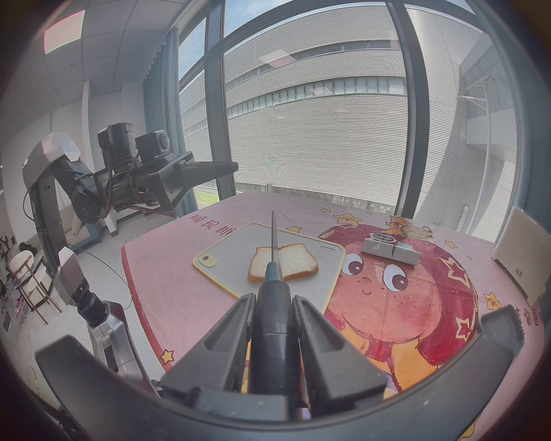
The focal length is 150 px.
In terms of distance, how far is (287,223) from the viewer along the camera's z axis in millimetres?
402

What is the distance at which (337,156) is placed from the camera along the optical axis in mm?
791

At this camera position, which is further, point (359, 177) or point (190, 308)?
point (359, 177)

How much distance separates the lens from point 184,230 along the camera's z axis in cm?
39.0

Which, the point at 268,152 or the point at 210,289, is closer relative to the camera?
the point at 210,289

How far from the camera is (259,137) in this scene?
107.7cm

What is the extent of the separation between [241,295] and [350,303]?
157 mm

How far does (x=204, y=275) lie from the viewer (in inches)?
9.50

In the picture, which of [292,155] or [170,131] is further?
[170,131]

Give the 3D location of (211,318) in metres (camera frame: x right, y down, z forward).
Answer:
(-0.084, 0.130, 0.168)

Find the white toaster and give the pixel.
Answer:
[523,252]

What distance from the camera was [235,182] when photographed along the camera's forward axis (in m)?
1.446

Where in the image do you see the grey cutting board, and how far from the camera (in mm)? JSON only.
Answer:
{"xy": [230, 261], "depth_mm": 269}

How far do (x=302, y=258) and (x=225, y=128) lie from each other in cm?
142.1

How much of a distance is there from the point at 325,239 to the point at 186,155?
311 mm

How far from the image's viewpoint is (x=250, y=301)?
3.03 inches

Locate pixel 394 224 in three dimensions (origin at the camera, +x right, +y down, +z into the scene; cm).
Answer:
(34.8, 1.0, 36.5)

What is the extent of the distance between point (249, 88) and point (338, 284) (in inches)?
53.66

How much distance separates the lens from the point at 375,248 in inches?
10.11
